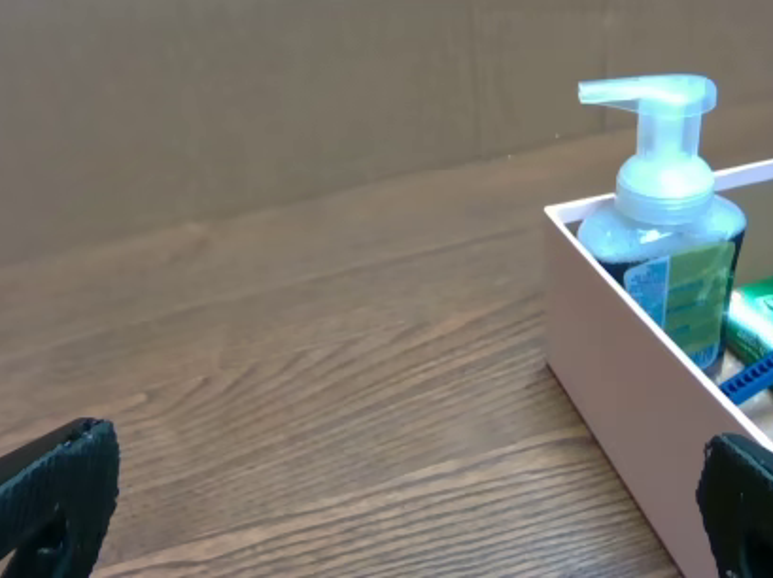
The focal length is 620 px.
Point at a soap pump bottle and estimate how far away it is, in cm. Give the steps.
Location: (662, 237)
Opposite edges: (583, 221), (745, 221)
Size in the image = 745 − 583 = 162 px
Real size ≈ 7.6 cm
Distance from the camera = focal length × real size ÷ size in the image = 620 × 7.6 ÷ 162 = 29.1 cm
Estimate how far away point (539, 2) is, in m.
0.598
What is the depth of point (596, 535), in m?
0.265
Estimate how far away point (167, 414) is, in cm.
36.8
